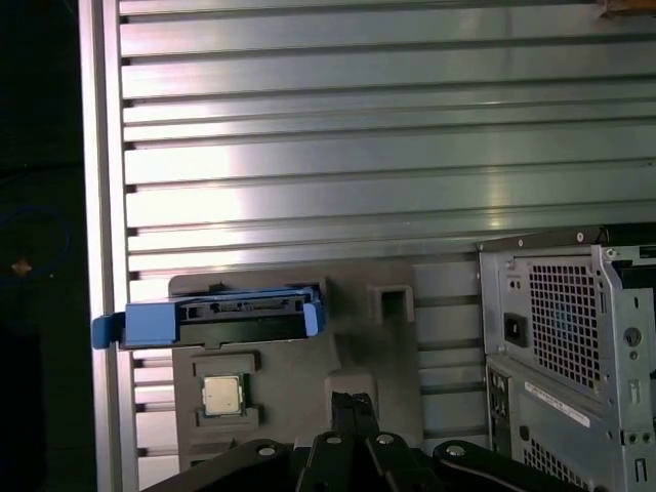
Query: Can the camera see the fixture right now? (Y/N)
Result: Y
Query: What's the camera's distance to the processor chip? Reply in plain English.
Result: Depth: 34.6 centimetres.
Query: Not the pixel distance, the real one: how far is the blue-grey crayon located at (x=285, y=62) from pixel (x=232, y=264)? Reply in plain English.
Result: I don't see the blue-grey crayon anywhere in the frame.
Query: What's the camera's distance to pixel (x=206, y=148)? Reply in plain English.
Result: Maybe 37.2 centimetres.
